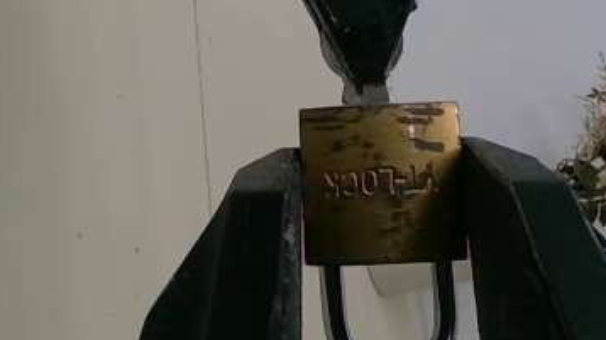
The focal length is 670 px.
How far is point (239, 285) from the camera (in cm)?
6.7
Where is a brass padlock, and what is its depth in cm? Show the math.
Position in the image: (381, 163)
Opposite edges: (379, 105), (386, 262)
Span in the image = sqrt((386 - 379)^2 + (262 - 105)^2) = 157 px
Physical span: about 2.3 cm
Depth = focal length * physical span / span in the image = 670 * 2.3 / 157 = 9.8 cm
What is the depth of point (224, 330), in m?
0.063
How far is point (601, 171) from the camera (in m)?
0.579
